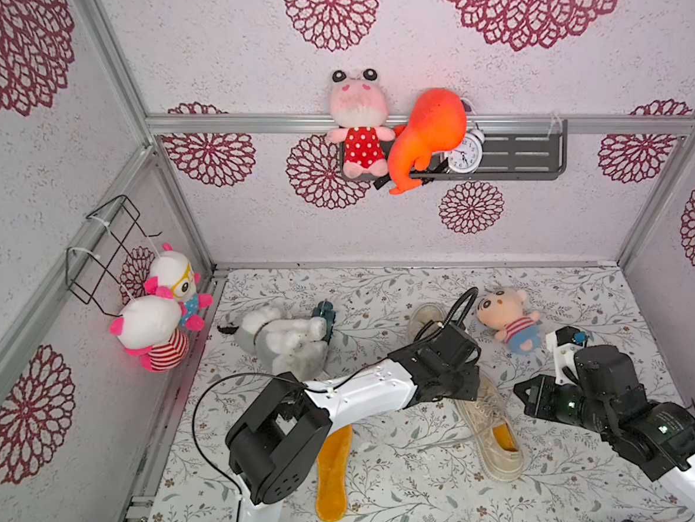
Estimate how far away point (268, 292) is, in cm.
117.8
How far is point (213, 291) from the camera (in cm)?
120.9
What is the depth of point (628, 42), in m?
0.844
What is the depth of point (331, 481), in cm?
84.6
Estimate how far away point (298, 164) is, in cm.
104.2
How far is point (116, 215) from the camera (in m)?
0.829
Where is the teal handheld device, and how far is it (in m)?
(324, 309), 1.020 m
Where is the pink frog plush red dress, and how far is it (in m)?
(360, 103), 0.835 m
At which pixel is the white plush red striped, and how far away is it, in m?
(146, 328), 0.867 m
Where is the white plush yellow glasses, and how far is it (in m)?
(172, 276), 0.946 m
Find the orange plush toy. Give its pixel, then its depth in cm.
(436, 124), 84.3 cm
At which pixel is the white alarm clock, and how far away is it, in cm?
(467, 158), 91.9 cm
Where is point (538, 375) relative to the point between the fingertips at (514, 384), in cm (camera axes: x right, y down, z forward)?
0.9, -3.2, -10.0
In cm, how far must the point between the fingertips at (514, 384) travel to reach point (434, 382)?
16.7
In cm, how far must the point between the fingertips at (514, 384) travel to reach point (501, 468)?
18.8
